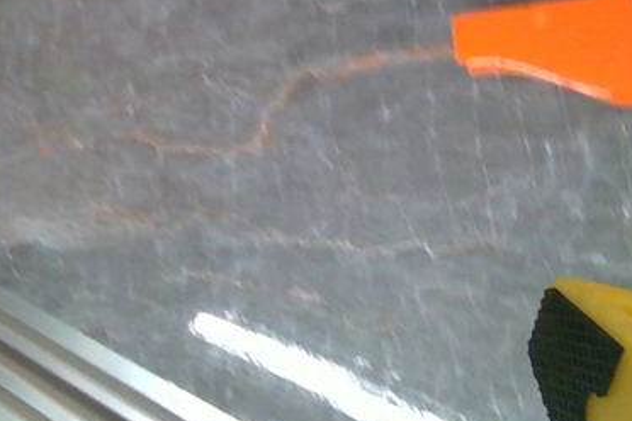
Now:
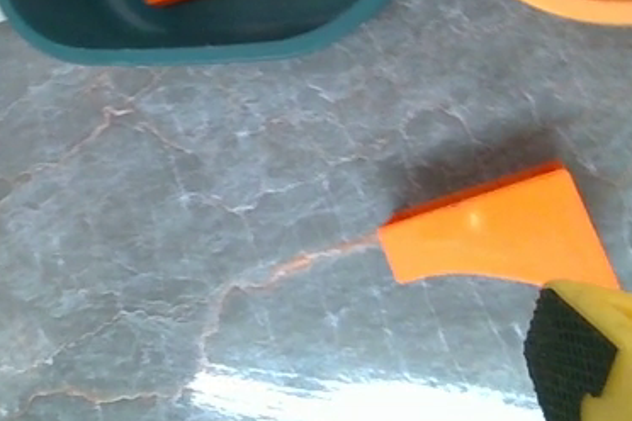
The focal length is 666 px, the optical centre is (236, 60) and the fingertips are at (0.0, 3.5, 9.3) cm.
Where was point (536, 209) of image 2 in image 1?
[599, 27]
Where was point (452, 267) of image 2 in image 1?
[511, 61]
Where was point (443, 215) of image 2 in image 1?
[513, 13]
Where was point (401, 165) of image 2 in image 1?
out of view
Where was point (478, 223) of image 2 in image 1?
[543, 25]
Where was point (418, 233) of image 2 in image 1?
[488, 23]
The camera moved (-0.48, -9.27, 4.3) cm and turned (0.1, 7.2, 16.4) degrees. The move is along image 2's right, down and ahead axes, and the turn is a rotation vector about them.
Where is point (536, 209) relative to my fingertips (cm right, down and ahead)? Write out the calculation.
In image 1: (599, 27)
Lens distortion: small
Without the rotation = (599, 27) rotated by (-0.1, -7.2, -16.4) degrees = (476, -54)
Disparity in y = -54 - 209 = -263 px
Pixels from centre = -54 - 60 = -114 px
Depth = (focal length * move down - pixels from centre * move ahead) / disparity = (666 * (-9.27) - (-114) * 4.3) / (-263) = (-6173.82 - (-490.2)) / (-263) = -5683.62 / (-263) = 21.6 cm
Right of the camera = (x - centre x) * depth / focal length = (536 - 236) * 21.6 / 666 = 9.7 cm
Down from the camera = (y - centre y) * depth / focal length = (209 - 60) * 21.6 / 666 = 4.8 cm
From the fingertips = (right, down, depth) - fingertips = (9.7, 4.8, 21.6) - (0.0, 3.5, 9.3) = (9.7, 1.3, 12.3) cm
Would the fingertips close on that exact spot? no
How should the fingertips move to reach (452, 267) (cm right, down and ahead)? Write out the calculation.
In image 1: (511, 61)
Lens distortion: small
Without the rotation = (511, 61) rotated by (-0.1, -7.2, -16.4) degrees = (408, -1)
Disparity in y = -1 - 267 = -268 px
Pixels from centre = -1 - 60 = -61 px
Depth = (focal length * move down - pixels from centre * move ahead) / disparity = (666 * (-9.27) - (-61) * 4.3) / (-268) = (-6173.82 - (-262.3)) / (-268) = -5911.52 / (-268) = 22.1 cm
Right of the camera = (x - centre x) * depth / focal length = (452 - 236) * 22.1 / 666 = 7.2 cm
Down from the camera = (y - centre y) * depth / focal length = (267 - 60) * 22.1 / 666 = 6.9 cm
From the fingertips = (right, down, depth) - fingertips = (7.2, 6.9, 22.1) - (0.0, 3.5, 9.3) = (7.2, 3.4, 12.8) cm
Would the fingertips close on that exact spot? no
